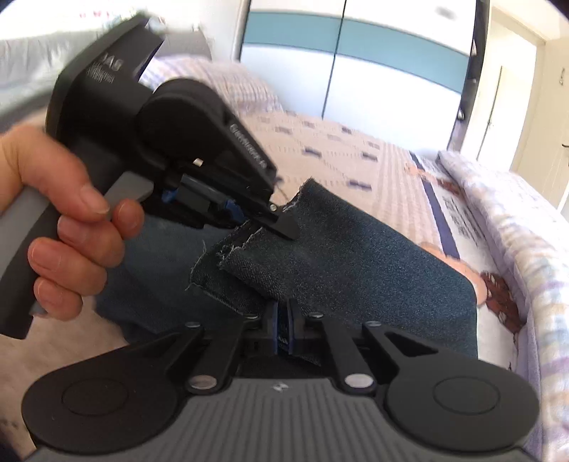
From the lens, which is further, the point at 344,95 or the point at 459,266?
the point at 344,95

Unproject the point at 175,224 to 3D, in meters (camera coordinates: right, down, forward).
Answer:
(-0.119, -0.019, 0.282)

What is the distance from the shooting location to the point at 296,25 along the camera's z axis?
137.0 cm

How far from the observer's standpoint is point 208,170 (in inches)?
5.78

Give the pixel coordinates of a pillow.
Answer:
(213, 85)

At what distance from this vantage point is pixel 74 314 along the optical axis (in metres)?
0.10

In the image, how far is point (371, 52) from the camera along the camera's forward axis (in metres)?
1.29

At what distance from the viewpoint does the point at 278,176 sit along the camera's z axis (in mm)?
507

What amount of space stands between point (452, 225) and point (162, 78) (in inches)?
40.44

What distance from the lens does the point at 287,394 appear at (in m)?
0.05

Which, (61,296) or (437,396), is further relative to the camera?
(61,296)

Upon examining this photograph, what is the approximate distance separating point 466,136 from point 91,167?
189.6cm

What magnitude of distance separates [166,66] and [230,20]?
112.4cm

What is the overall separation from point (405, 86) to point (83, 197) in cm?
178.4

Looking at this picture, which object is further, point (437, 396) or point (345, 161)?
point (345, 161)

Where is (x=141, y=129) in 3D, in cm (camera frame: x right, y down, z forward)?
(-6.7, -5.4, 10.7)

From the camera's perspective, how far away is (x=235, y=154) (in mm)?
129

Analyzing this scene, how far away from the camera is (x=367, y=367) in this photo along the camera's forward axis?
0.197ft
